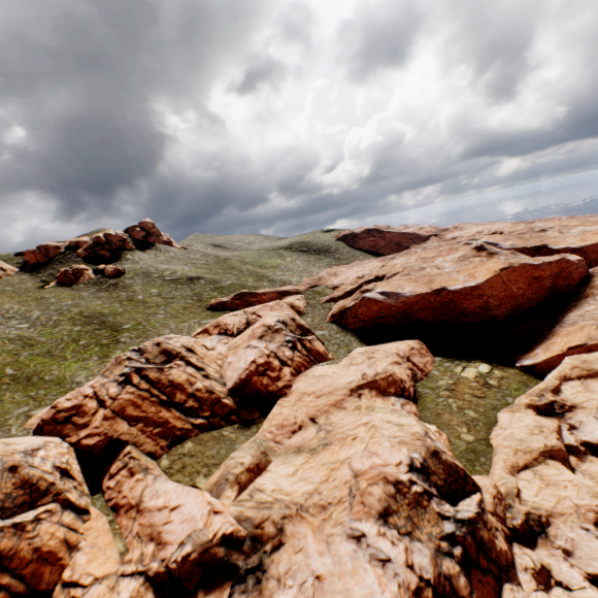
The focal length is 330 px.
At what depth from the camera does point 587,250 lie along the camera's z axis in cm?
6114

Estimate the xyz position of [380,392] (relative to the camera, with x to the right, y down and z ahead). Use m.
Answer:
(8.49, 9.74, 33.87)

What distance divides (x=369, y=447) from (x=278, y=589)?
9618mm

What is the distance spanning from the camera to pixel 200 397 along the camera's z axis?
32.8 meters

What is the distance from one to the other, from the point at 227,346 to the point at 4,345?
2967cm

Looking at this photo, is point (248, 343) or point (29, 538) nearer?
point (29, 538)

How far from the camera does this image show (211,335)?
1875 inches

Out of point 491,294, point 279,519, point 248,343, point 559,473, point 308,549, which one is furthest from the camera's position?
point 491,294

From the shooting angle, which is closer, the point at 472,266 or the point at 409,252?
the point at 472,266

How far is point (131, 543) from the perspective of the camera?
21932 millimetres

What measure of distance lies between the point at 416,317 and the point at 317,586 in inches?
1571

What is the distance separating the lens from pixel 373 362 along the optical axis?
3757 cm

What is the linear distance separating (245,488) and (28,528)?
13444 mm

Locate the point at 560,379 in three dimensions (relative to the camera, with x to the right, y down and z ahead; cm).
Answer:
(2652, 830, 3330)

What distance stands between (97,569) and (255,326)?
93.6ft

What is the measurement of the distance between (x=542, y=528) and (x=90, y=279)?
75.8 metres

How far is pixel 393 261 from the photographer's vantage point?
77.0 m

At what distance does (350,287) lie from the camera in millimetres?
61838

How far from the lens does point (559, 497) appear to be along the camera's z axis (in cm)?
2273

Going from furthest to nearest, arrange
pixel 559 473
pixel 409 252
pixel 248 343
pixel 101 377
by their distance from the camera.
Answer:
pixel 409 252 → pixel 248 343 → pixel 101 377 → pixel 559 473

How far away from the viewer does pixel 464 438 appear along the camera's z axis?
30358 millimetres

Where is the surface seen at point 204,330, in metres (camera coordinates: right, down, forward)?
(-13.89, 4.76, 48.46)

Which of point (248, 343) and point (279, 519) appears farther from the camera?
point (248, 343)
